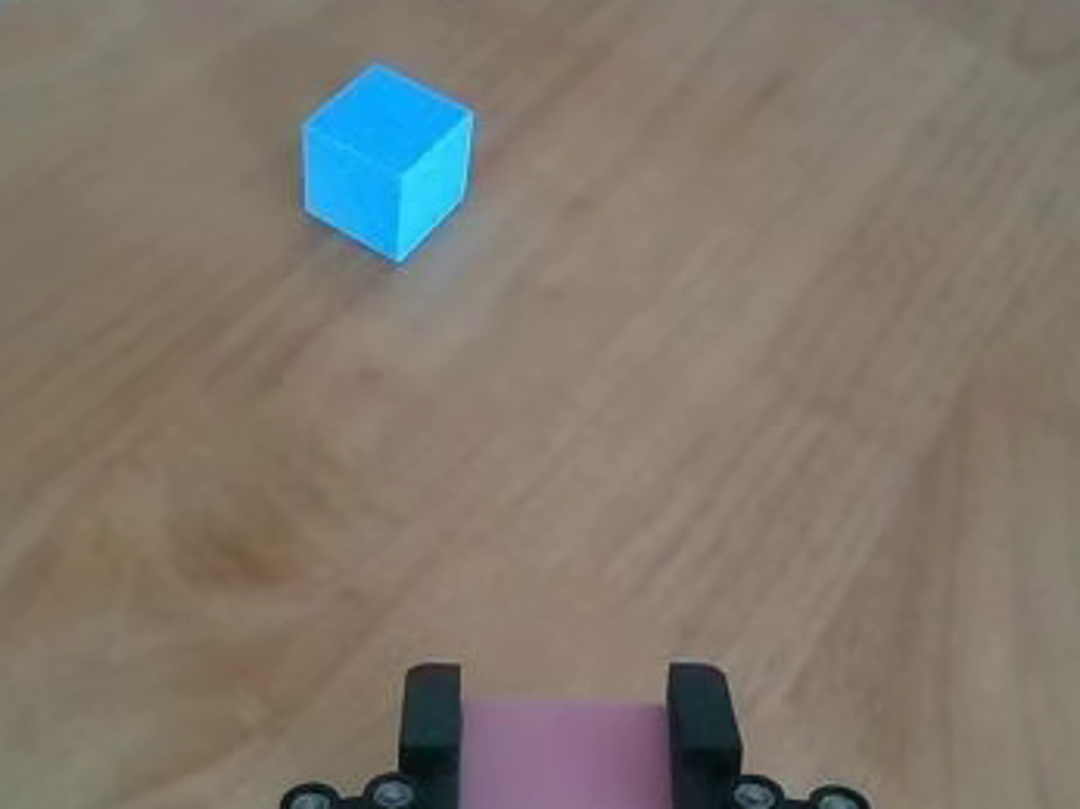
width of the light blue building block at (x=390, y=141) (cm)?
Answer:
Just about 4.4 cm.
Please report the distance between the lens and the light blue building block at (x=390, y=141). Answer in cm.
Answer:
It's roughly 29.5 cm from the lens.
